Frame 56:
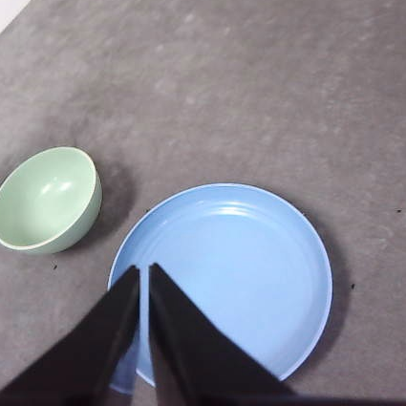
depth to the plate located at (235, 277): 0.398 m
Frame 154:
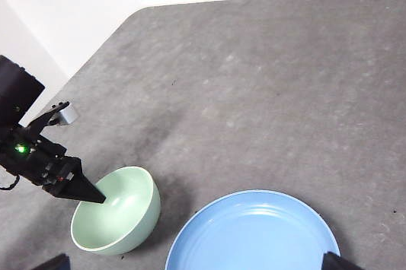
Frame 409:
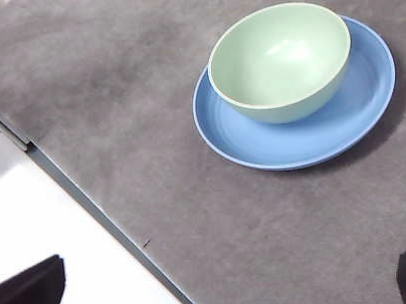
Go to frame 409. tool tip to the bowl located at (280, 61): 0.382 m
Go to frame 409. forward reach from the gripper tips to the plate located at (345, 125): 0.300 m
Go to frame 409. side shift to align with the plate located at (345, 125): Right 0.106 m
